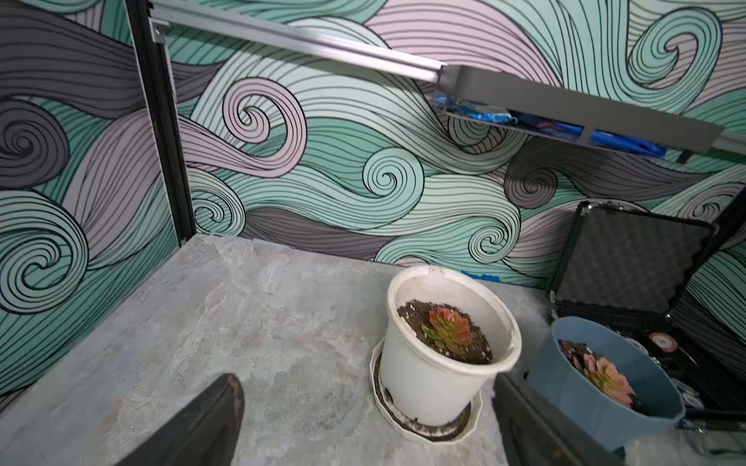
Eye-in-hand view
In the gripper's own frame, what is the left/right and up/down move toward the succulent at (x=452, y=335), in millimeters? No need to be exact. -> 108mm to the right; 172mm down
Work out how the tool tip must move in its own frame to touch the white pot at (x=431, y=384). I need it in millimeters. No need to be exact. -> 71mm to the right; 185mm down; 130mm forward
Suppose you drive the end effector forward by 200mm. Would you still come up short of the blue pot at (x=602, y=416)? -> No
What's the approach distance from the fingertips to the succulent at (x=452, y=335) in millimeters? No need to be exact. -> Around 184mm
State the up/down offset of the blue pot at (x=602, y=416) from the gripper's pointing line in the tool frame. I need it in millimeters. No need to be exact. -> 217mm down
